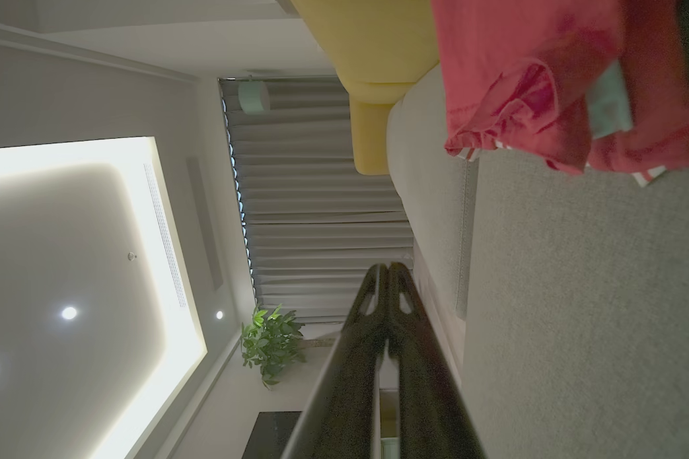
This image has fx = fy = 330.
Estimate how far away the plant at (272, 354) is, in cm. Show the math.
Physical span ≈ 72.9 cm
Edges: (270, 313), (274, 383)
Apparent span = sqrt((274 - 270)^2 + (383 - 313)^2) = 70 px
Depth = focal length * physical span / apparent span = 330 * 72.9 / 70 = 343.7 cm
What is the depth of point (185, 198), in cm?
322.8
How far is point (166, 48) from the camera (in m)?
1.991
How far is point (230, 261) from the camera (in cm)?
399.5
